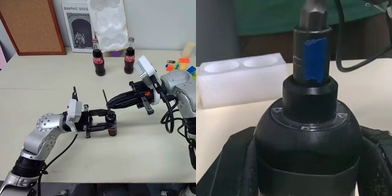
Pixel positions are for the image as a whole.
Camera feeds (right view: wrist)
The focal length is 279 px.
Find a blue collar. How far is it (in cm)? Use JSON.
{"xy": [315, 58], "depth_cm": 7.0}
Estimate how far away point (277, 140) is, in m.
0.07
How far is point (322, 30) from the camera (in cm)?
6.9
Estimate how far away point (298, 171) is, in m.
0.07
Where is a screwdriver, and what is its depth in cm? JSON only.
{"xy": [306, 171], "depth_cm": 7.2}
